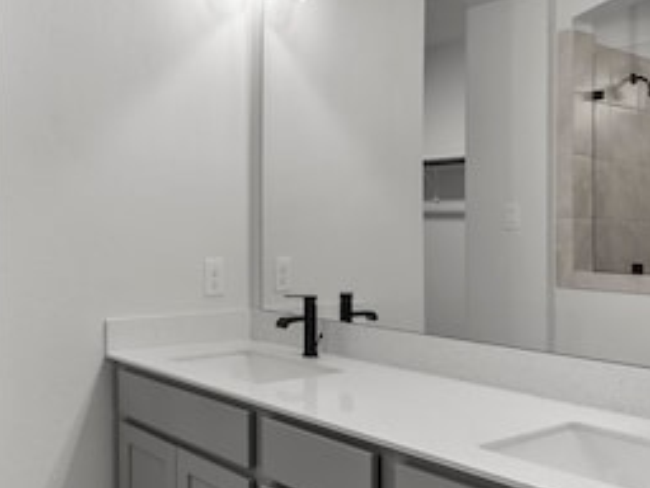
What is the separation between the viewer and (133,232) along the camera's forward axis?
2.43 meters

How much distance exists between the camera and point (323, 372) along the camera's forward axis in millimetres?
2278

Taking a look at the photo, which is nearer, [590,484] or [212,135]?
[590,484]

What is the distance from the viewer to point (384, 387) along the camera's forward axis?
2052mm

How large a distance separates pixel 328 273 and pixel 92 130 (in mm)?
848

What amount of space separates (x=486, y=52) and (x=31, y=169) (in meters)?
1.27

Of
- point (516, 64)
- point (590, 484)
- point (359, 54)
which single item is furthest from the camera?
point (359, 54)

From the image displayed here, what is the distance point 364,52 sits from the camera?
7.95 ft

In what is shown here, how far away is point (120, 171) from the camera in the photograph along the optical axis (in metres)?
2.39

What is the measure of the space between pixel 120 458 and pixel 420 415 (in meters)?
1.05

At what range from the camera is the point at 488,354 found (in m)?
2.11

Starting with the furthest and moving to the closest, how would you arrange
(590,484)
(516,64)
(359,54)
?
(359,54)
(516,64)
(590,484)

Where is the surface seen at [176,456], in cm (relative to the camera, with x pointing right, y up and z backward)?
(-40, -56, -210)

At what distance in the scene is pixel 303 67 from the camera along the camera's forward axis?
2570 mm

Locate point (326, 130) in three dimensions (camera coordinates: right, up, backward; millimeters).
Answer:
(-9, 354, -2519)

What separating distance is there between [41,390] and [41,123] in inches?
30.6

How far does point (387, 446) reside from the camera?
1541mm

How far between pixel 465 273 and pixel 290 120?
81 centimetres

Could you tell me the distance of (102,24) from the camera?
2.33 m

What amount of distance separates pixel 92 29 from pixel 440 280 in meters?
1.24

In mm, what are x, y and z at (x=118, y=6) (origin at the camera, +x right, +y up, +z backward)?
(-639, 733, -2361)

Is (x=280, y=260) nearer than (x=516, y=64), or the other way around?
(x=516, y=64)
